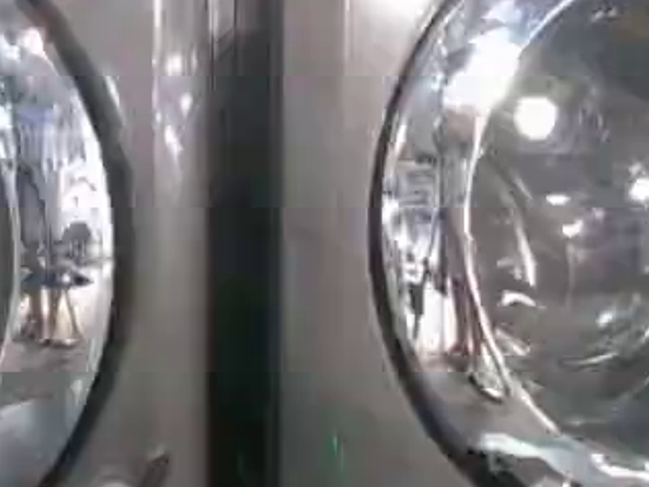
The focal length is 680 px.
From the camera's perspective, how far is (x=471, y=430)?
0.577 metres

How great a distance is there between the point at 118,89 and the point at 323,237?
19.6cm

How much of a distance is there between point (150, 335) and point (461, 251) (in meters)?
0.266

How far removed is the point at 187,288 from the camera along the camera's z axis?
0.549m

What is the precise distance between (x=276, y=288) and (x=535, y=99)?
299mm

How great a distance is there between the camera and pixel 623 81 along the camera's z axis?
2.192 ft

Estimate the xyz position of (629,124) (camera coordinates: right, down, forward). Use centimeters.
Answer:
(29.3, -11.3, 68.1)

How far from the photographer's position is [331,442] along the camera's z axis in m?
0.571

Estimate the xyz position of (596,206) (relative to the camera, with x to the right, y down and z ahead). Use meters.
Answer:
(0.265, -0.035, 0.682)

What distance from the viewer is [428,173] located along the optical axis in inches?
22.62

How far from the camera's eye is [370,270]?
573 millimetres

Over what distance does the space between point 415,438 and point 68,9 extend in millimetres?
445

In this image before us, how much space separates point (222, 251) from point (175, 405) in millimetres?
148

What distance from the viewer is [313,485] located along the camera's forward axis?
0.569m

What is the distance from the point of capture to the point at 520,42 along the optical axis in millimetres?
588

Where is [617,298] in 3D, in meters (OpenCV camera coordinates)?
(0.291, 0.056, 0.689)

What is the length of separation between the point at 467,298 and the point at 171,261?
24.7cm

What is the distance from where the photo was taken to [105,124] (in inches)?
20.40
